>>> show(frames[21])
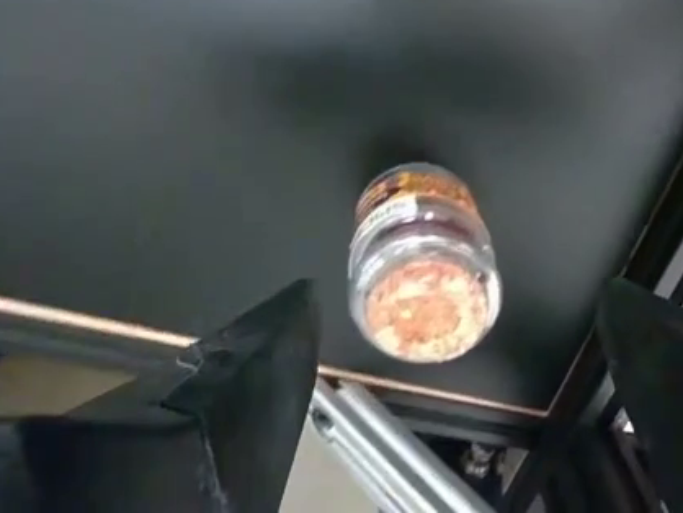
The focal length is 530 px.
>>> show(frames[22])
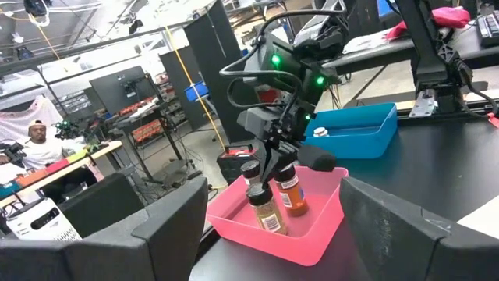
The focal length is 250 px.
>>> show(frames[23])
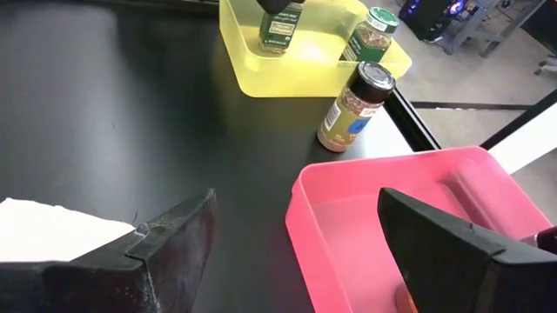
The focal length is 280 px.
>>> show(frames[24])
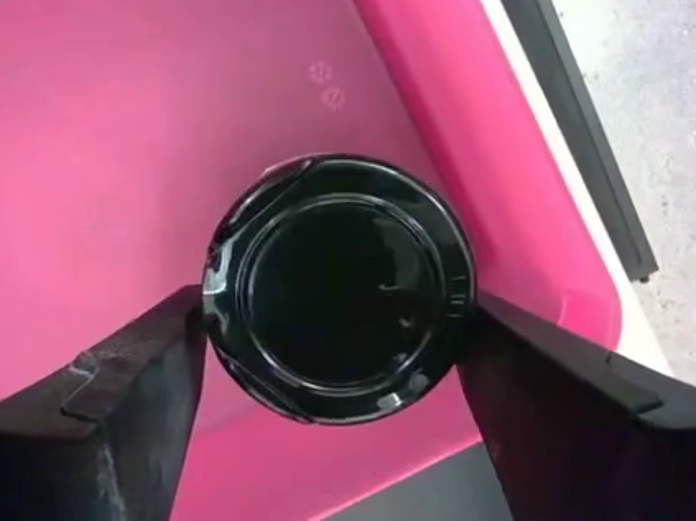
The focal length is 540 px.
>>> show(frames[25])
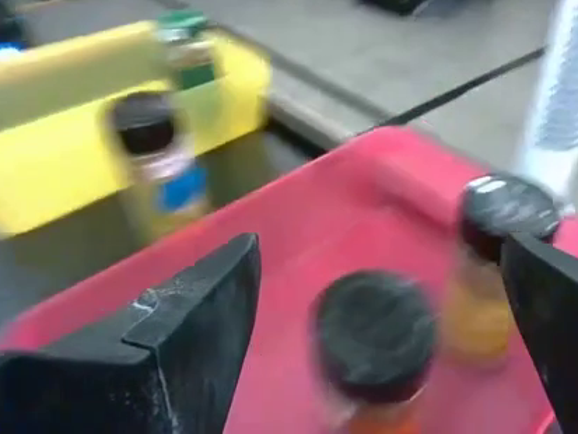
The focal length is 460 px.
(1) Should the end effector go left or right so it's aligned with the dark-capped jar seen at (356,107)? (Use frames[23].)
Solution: Right
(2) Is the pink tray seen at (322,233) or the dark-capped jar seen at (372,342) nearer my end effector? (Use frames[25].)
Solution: The dark-capped jar
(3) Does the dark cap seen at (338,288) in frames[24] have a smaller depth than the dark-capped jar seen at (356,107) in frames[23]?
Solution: Yes
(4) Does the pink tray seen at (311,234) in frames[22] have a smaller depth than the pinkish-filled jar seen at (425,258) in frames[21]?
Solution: No
